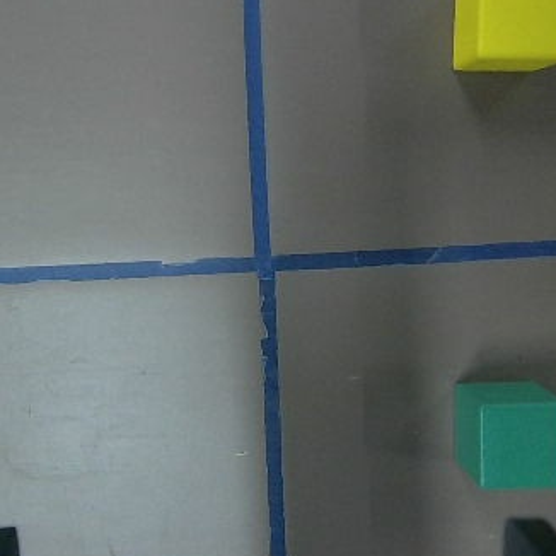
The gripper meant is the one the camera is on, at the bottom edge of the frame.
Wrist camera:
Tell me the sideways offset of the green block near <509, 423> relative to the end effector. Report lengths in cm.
16.0 centimetres right.
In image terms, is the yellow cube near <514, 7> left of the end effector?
No
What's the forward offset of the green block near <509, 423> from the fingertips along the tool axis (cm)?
27.3 centimetres more.
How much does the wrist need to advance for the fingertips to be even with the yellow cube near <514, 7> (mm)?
280 millimetres along the approach axis.
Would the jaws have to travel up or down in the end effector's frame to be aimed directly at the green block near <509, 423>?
It's down.
